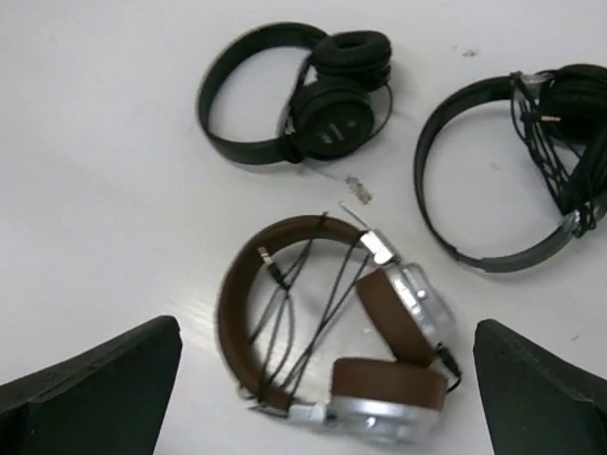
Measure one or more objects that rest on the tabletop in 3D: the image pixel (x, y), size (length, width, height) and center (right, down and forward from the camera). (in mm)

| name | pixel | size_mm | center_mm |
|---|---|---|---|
| brown headphones | [403, 399] | [177, 139, 74] | [20, 66, 358] |
| black headphones | [329, 114] | [175, 151, 66] | [-15, -120, 453] |

